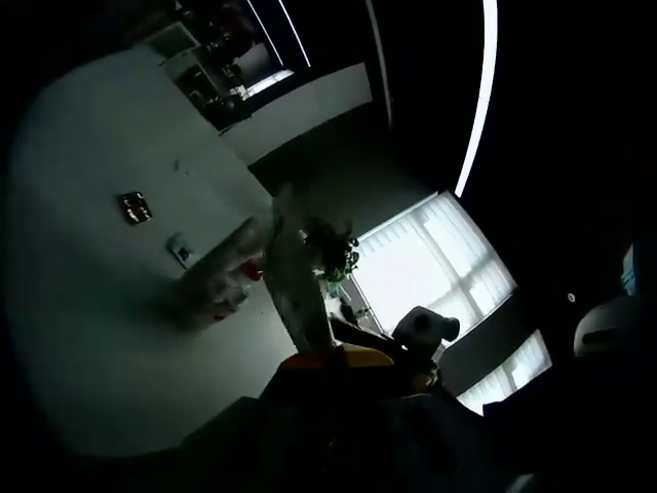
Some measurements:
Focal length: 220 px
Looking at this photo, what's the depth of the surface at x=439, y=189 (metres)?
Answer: 2.721 metres
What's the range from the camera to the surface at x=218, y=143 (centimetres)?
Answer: 85.5 centimetres
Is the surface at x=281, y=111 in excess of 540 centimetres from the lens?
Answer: no
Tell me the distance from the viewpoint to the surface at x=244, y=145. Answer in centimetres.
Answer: 259.2 centimetres
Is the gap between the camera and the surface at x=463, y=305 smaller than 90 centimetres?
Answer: no
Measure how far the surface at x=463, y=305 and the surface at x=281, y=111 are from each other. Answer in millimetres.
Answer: 3353 millimetres
